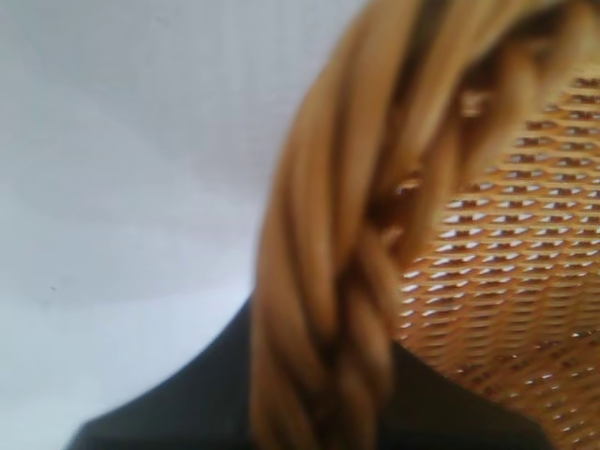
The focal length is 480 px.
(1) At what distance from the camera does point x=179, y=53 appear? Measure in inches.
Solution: about 7.1 inches
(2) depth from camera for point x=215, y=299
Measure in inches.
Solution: about 8.5 inches
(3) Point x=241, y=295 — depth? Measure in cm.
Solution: about 22.1 centimeters
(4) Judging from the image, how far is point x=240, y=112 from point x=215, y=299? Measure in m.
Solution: about 0.084 meters
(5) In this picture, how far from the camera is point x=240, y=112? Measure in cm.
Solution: about 19.5 centimeters
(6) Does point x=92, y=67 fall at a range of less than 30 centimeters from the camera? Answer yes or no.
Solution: yes
